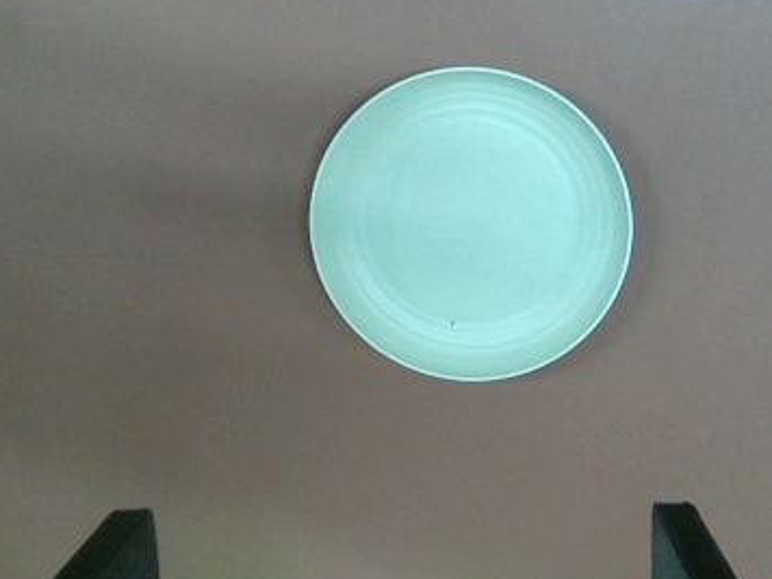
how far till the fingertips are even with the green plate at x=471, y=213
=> About 441 millimeters.
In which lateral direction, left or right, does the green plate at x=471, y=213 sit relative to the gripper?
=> Right.
